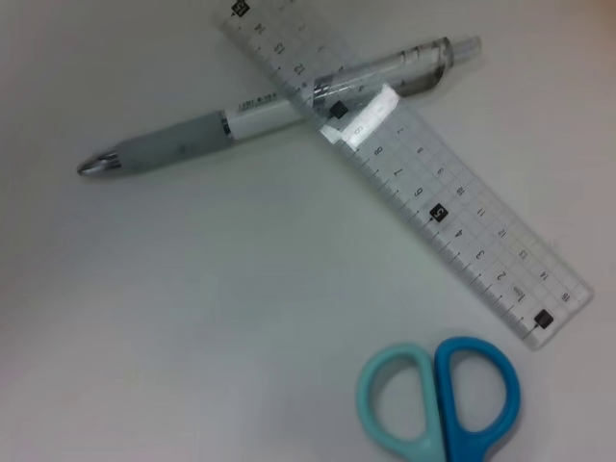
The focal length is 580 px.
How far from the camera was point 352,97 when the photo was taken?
211mm

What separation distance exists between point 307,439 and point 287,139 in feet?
0.35

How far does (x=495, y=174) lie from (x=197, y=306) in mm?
115

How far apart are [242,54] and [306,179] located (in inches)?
2.13

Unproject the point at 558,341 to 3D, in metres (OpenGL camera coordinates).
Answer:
(0.082, -0.037, -0.199)

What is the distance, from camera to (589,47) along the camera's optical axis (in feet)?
0.70

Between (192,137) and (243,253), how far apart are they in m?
0.04

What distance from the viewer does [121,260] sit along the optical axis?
209mm

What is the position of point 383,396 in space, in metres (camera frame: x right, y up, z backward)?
(0.023, -0.056, -0.198)

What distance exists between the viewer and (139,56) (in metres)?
0.22

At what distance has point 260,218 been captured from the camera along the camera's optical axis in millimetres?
210

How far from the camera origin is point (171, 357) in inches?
7.96

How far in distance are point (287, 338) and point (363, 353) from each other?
27 millimetres

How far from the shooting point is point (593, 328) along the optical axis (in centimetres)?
19.9

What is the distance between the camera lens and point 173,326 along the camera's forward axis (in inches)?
8.03

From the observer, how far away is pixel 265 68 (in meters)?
0.21

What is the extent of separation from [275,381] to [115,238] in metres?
0.08

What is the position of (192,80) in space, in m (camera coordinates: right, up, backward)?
(-0.045, 0.057, -0.219)

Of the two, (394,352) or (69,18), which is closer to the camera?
(394,352)
